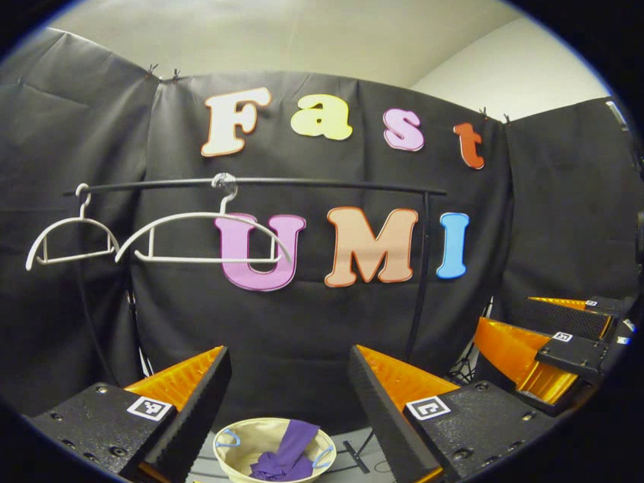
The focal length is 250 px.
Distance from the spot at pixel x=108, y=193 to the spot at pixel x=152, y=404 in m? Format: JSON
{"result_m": 0.814}
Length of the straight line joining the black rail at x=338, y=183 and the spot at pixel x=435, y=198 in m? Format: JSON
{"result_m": 0.547}
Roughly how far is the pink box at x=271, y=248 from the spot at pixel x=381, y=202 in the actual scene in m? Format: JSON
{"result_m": null}
